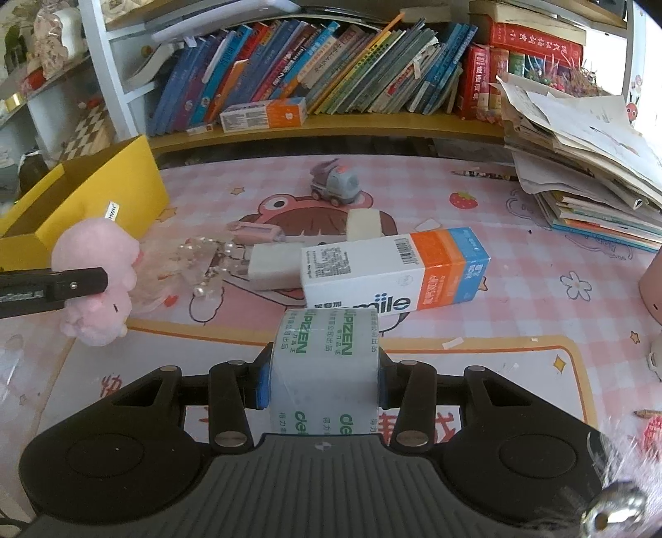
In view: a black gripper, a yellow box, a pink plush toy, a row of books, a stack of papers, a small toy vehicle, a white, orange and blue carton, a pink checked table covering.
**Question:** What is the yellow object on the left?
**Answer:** It is an open yellow box.

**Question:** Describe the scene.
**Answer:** A black gripper holds a white package with green print above a table with a pink checked cover. A pink plush, an open yellow box, a small toy vehicle and a pile of papers are around it. A shelf full of books runs along the back.

**Question:** What's the 3D distance the box seen at <124, 182> to the grey toy car seen at <335, 186>? (Unit: cm)
**Answer:** 26.9 centimeters

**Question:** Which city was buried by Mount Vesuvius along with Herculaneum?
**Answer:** Pompeii was buried by the eruption of Mount Vesuvius in AD 79.

**Question:** how far behind the plush seen at <99, 257>, depth-wise, is the box seen at <124, 182>? (Unit: cm)
**Answer:** 13.2 centimeters

**Question:** Please identify which of the pearl hairpiece seen at <199, 257> and the point at <452, 309> is nearest the camera.
**Answer:** the point at <452, 309>

**Question:** Is the grey toy car seen at <335, 186> nearer than 20 centimeters to the camera or not? Reply YES or NO.
**Answer:** NO

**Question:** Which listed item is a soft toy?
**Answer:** Plush

